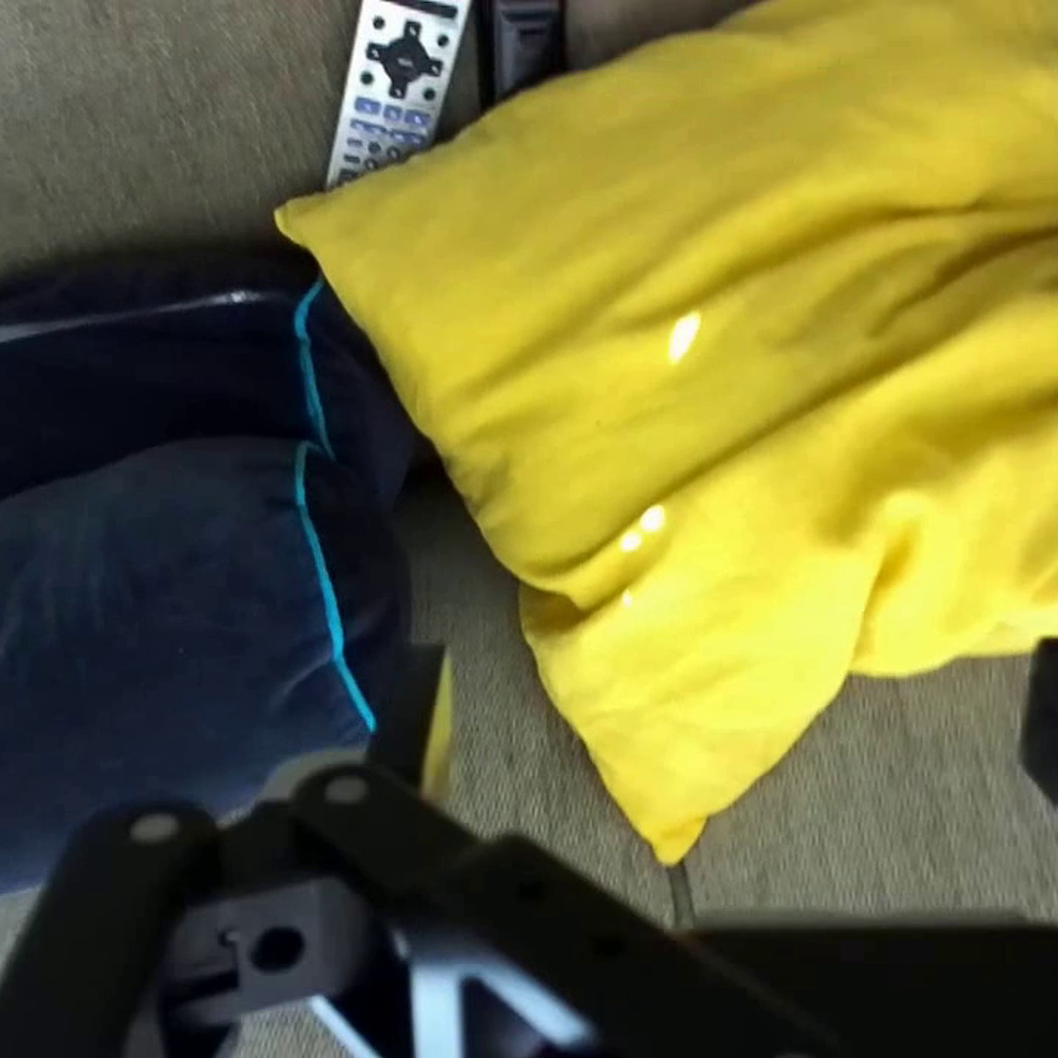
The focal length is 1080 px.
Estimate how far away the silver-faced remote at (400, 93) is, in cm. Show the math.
Actual size ≈ 5.0 cm
Endpoints: (345, 82), (443, 103)
Size in pixels = sqrt((443 - 345)^2 + (103 - 82)^2) = 100 px
Distance = focal length * actual size / size in pixels = 1080 * 5.0 / 100 = 54.0 cm
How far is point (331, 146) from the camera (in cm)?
57.9
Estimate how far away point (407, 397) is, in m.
0.549
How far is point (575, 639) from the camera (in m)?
0.515
